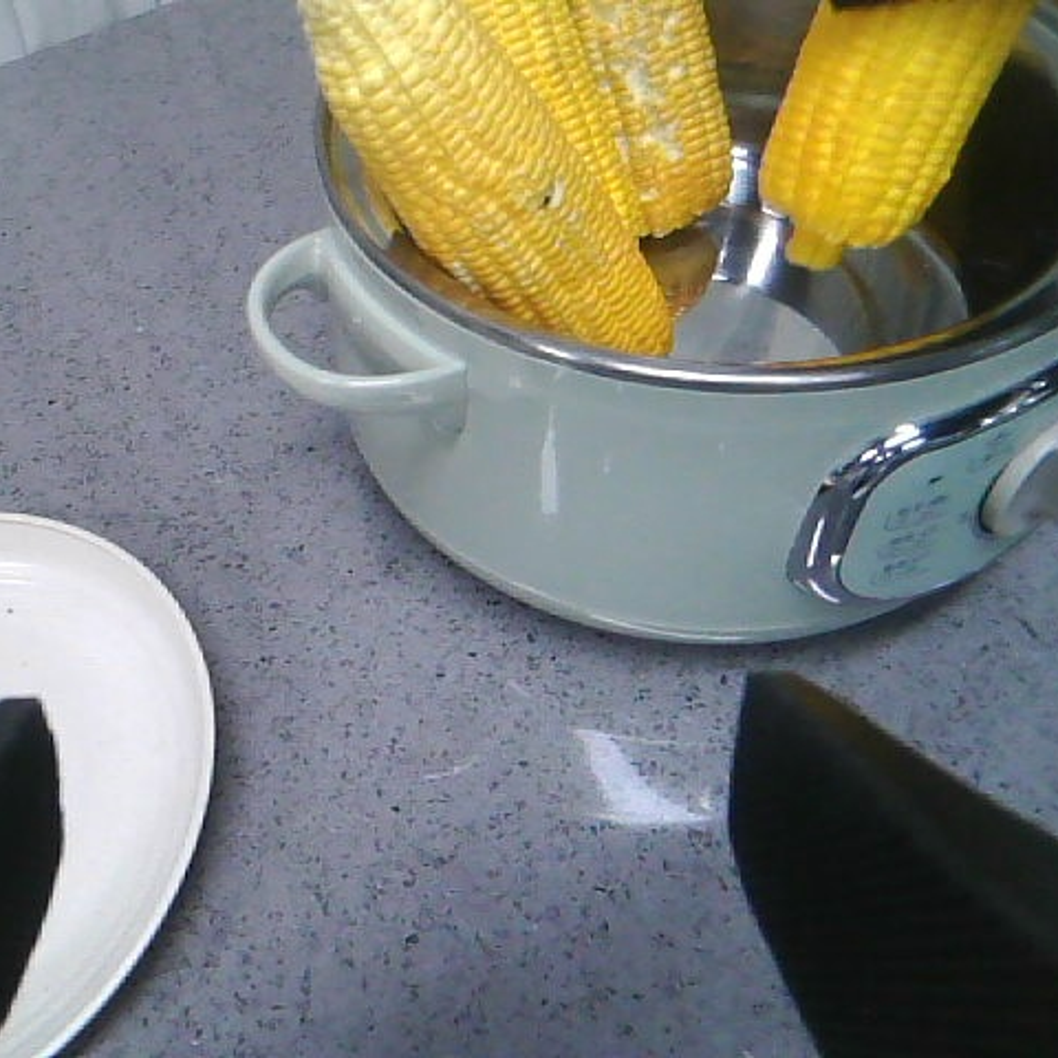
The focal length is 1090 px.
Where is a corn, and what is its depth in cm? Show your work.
Position in the image: (891, 82)
Endpoints: (795, 72), (956, 153)
Span in the image = √((956 - 795)² + (153 - 72)²) = 180 px
Actual span ≈ 4.1 cm
Distance from the camera = focal length · actual span / span in the image = 1090 · 4.1 / 180 = 24.8 cm
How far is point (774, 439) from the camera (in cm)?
26.2
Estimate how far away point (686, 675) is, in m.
0.354
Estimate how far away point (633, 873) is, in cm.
31.8
